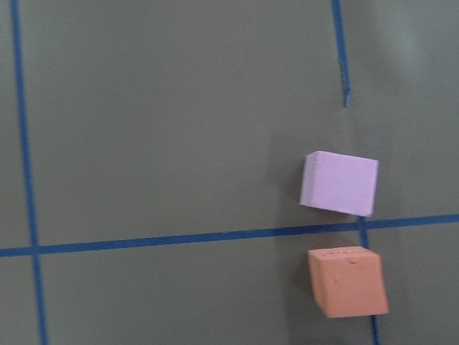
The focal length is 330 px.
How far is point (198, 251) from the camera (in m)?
0.40
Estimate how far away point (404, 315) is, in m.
0.39
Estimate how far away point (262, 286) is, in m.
0.40
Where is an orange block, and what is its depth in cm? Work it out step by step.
Pixel: (346, 273)
Edges: (312, 285), (382, 277)
Size in pixels = √((382 − 312)² + (285 − 277)²) = 70 px
Actual size ≈ 7.4 cm
Depth = focal length × actual size / size in pixels = 330 × 7.4 / 70 = 34.9 cm
